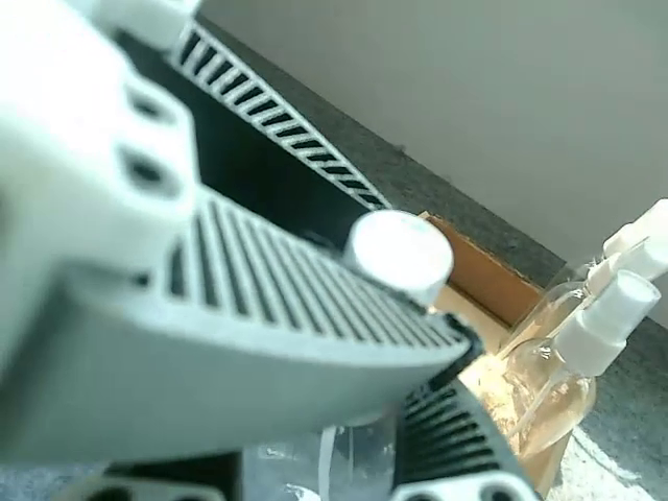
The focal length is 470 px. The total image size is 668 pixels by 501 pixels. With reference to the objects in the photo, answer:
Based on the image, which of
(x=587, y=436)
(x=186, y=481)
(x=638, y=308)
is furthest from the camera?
(x=587, y=436)

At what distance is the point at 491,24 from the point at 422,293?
16.51 inches

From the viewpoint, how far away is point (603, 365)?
0.658 ft

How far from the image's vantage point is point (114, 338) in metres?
0.043

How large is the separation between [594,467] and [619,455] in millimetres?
27

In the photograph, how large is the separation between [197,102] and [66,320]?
0.201 feet

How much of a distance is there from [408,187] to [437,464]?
0.423 m

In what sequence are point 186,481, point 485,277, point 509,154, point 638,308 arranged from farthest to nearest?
point 509,154
point 485,277
point 638,308
point 186,481

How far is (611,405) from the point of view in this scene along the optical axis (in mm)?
341

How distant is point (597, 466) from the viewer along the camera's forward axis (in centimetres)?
29.7

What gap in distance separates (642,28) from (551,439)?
31.9 cm

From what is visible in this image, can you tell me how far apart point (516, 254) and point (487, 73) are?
0.571 feet

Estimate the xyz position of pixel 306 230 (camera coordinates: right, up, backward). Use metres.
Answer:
(-0.009, 0.005, -0.102)

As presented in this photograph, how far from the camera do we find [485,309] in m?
0.372

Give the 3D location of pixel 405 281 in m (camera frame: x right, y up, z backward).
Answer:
(0.011, -0.005, -0.084)

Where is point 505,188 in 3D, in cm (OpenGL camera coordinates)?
(16.2, 6.3, -47.7)

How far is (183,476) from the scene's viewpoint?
0.252 ft

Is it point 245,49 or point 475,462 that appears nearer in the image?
point 475,462

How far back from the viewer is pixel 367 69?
0.523 metres

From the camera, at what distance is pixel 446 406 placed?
95mm

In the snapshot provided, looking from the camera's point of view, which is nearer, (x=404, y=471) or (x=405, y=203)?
(x=404, y=471)

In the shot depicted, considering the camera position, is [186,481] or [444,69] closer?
[186,481]

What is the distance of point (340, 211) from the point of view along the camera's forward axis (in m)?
0.102
